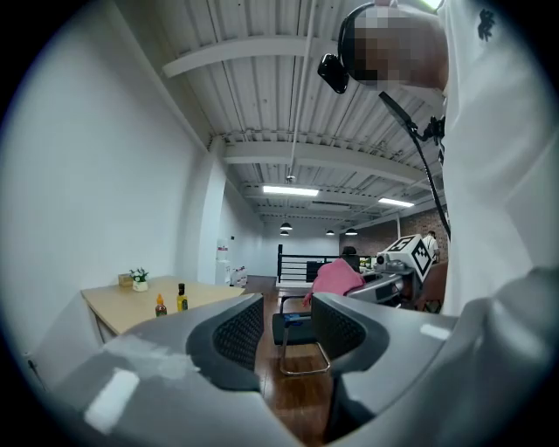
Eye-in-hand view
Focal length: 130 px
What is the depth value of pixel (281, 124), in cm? Around 166.3 cm.
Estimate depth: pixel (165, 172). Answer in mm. Pixel (165, 172) sits about 1104 mm away.
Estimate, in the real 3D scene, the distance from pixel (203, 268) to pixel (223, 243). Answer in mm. roughly 727 mm
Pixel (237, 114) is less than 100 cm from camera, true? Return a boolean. false
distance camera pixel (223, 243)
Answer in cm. Estimated at 230.6 cm.
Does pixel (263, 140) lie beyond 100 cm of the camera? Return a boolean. true
